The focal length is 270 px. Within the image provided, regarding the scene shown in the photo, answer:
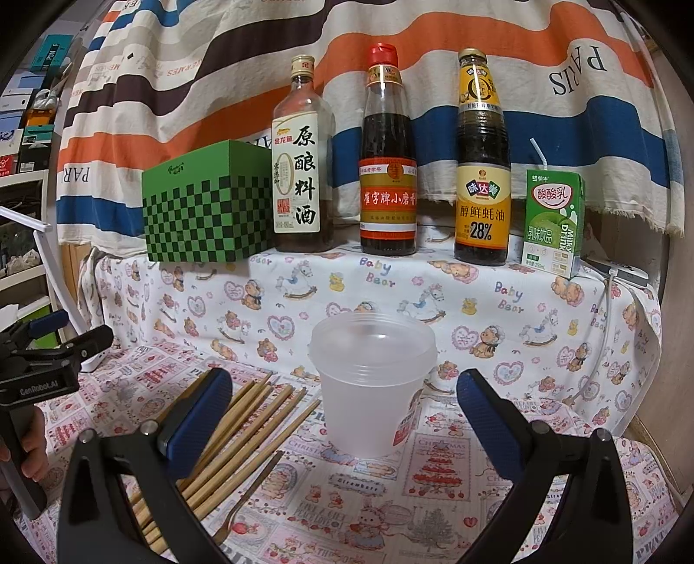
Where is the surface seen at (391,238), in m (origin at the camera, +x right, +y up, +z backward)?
(0.047, 0.055, -0.264)

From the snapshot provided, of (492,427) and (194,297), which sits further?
(194,297)

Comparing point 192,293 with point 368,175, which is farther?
point 192,293

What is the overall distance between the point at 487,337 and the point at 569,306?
0.099 metres

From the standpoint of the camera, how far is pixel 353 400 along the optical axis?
0.170m

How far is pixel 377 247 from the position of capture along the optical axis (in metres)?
0.272

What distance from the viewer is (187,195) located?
0.823 ft

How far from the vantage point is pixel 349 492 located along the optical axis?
0.518 feet

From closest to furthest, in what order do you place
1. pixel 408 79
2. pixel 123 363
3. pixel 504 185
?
pixel 504 185 → pixel 408 79 → pixel 123 363

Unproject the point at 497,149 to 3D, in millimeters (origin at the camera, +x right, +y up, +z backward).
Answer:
(147, 138, -198)

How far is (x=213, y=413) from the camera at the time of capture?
0.262 feet

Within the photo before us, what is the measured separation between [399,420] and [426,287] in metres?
0.123

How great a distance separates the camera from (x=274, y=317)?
0.977 ft

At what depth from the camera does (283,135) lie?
256 millimetres

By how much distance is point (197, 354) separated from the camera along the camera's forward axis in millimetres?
343

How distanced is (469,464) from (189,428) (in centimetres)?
21.5

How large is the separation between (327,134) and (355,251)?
5.59 inches

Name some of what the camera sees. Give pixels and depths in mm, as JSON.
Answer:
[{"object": "translucent plastic cup", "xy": [373, 382], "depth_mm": 158}, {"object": "fork", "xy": [262, 474], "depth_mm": 169}, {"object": "bamboo chopsticks", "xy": [242, 433], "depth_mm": 208}, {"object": "printed tablecloth", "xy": [438, 490], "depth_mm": 153}]
